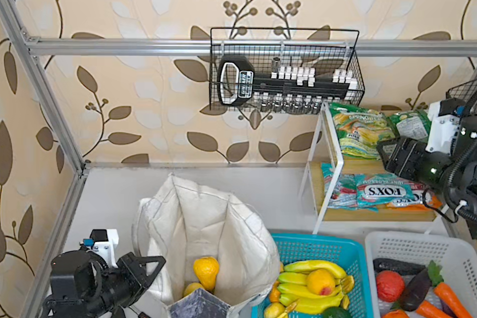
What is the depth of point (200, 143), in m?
1.198
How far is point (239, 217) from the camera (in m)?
0.805
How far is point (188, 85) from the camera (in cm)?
103.1
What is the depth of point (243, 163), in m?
1.265
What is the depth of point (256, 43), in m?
0.929
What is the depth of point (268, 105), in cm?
89.8
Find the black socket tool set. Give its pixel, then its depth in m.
(287, 90), 0.848 m
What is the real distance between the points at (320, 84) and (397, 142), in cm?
27.1
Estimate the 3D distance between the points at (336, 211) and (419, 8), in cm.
52.0
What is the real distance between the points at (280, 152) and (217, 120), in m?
0.246
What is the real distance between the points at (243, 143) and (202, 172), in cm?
16.4
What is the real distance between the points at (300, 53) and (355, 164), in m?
0.344
